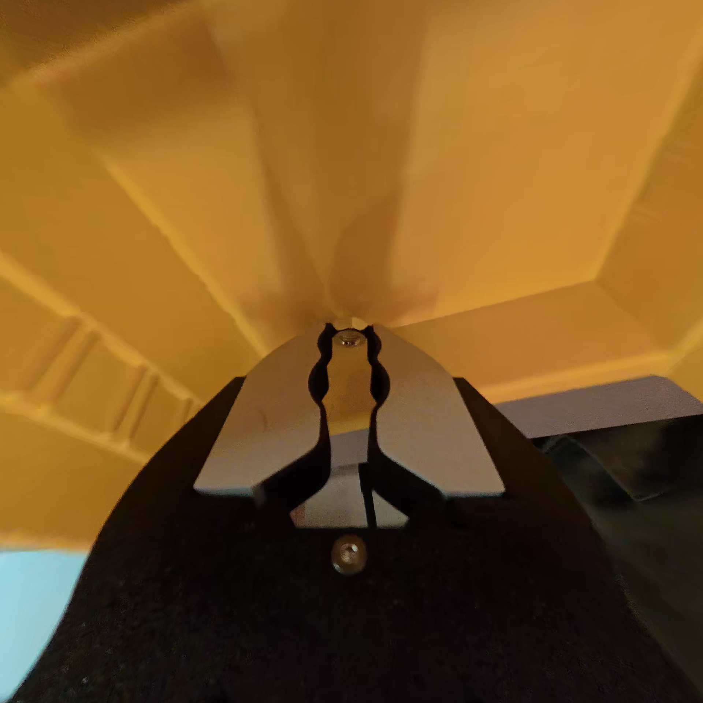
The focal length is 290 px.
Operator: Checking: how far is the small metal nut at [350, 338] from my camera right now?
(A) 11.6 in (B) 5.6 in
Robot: B
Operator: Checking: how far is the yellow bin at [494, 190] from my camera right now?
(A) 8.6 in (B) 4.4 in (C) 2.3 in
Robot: B
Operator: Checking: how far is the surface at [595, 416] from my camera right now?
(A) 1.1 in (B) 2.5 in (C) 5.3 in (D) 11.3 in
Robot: D
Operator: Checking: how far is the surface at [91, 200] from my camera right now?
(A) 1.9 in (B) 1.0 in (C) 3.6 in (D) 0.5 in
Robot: C
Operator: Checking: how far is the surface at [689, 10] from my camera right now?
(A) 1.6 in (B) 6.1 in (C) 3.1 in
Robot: C
